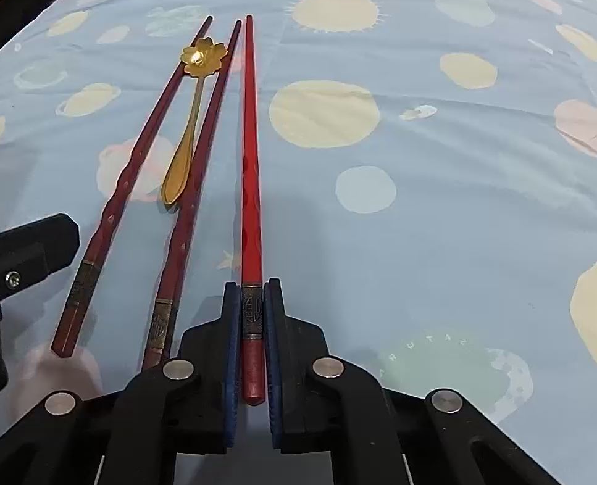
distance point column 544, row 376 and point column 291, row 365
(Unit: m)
about 0.095 metres
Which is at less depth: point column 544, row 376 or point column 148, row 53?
point column 544, row 376
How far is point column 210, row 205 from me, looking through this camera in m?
about 0.154 metres
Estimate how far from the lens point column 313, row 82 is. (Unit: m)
about 0.190 metres
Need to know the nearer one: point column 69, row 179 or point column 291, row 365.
point column 291, row 365
